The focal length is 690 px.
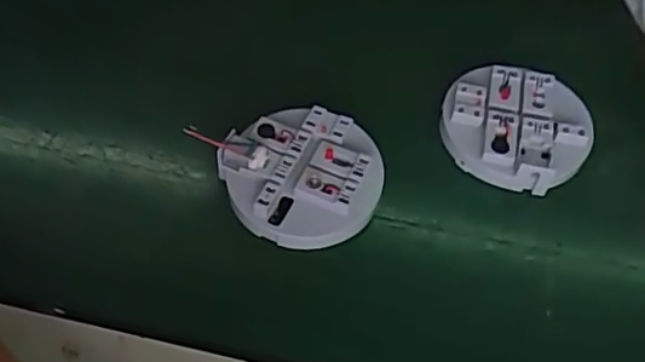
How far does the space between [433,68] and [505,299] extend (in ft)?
1.21

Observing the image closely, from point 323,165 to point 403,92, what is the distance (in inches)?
14.59

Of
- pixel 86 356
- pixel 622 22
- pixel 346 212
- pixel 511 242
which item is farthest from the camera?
pixel 511 242

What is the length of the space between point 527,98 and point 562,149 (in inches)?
1.76

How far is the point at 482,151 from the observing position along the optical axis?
0.48 meters

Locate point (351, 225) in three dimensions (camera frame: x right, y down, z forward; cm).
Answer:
(1.8, 2.8, 43.7)

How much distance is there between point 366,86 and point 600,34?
1.003 ft

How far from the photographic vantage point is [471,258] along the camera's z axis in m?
0.91

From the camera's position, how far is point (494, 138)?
0.48 m

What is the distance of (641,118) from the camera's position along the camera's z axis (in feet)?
1.83

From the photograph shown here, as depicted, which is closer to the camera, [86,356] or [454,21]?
[86,356]

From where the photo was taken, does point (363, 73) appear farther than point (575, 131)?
Yes

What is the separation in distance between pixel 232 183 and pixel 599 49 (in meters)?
0.35

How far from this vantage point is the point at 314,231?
1.409 feet

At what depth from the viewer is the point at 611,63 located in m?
0.59

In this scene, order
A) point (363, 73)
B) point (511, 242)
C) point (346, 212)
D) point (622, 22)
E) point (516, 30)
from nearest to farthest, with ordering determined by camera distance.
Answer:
1. point (346, 212)
2. point (622, 22)
3. point (516, 30)
4. point (363, 73)
5. point (511, 242)

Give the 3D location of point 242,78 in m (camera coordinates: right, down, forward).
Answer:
(-0.102, -0.131, 0.871)

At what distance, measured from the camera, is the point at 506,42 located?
716 millimetres

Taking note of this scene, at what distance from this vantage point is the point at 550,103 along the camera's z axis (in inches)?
19.56

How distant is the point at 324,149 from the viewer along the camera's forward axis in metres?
0.46

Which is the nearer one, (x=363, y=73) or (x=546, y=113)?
(x=546, y=113)

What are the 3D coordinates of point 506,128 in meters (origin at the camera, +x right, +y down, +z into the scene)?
(0.128, -0.036, 0.483)

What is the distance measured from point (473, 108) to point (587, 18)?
19.2 centimetres
